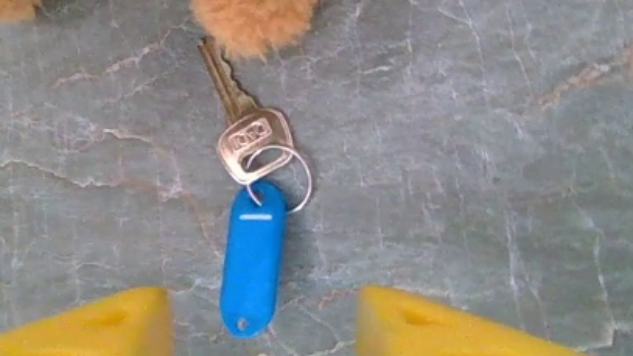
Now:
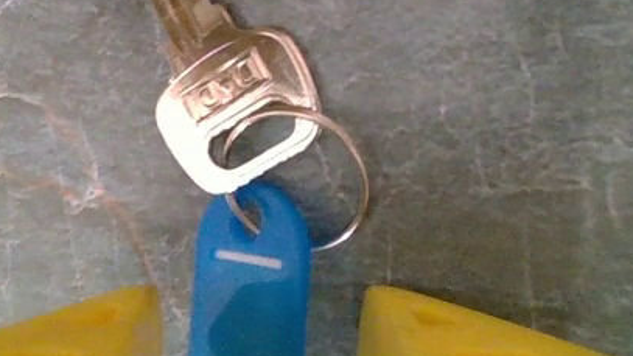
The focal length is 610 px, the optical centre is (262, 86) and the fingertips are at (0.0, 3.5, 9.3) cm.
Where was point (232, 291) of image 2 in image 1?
[246, 236]
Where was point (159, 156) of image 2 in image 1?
[214, 169]
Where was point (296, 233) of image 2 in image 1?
[279, 204]
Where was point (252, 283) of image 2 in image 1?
[256, 230]
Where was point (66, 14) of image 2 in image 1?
[170, 96]
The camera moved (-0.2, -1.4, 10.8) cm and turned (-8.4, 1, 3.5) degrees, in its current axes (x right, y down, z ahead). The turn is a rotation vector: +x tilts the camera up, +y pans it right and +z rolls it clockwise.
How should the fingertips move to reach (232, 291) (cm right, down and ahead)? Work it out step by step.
Match in image 1: (246, 236)
Lens distortion: small
With the camera's turn undone = (246, 236) rotated by (8.4, -1, -3.5) degrees = (242, 145)
Disparity in y = 145 - 291 = -146 px
Pixels from centre = 145 - 86 = 59 px
Depth = (focal length · move down - pixels from centre · move ahead) / disparity = (610 · (-1.4) - 59 · 10.8) / (-146) = (-854 - 637.2) / (-146) = -1491.2 / (-146) = 10.2 cm
Right of the camera = (x - centre x) · depth / focal length = (232 - 262) · 10.2 / 610 = -0.5 cm
Down from the camera = (y - centre y) · depth / focal length = (291 - 86) · 10.2 / 610 = 3.4 cm
From the fingertips = (right, down, depth) - fingertips = (-0.5, 3.4, 10.2) - (0.0, 3.5, 9.3) = (-0.5, -0.1, 0.9) cm
Between the fingers? maybe
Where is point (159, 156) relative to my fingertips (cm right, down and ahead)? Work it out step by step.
Match in image 1: (214, 169)
Lens distortion: small
With the camera's turn undone = (214, 169) rotated by (8.4, -1, -3.5) degrees = (206, 82)
Disparity in y = 82 - 156 = -74 px
Pixels from centre = 82 - 86 = -4 px
Depth = (focal length · move down - pixels from centre · move ahead) / disparity = (610 · (-1.4) - (-4) · 10.8) / (-74) = (-854 - (-43.2)) / (-74) = -810.8 / (-74) = 11.0 cm
Right of the camera = (x - centre x) · depth / focal length = (159 - 262) · 11.0 / 610 = -1.9 cm
Down from the camera = (y - centre y) · depth / focal length = (156 - 86) · 11.0 / 610 = 1.3 cm
From the fingertips = (right, down, depth) - fingertips = (-1.9, 1.3, 11.0) - (0.0, 3.5, 9.3) = (-1.9, -2.2, 1.7) cm
Between the fingers? no
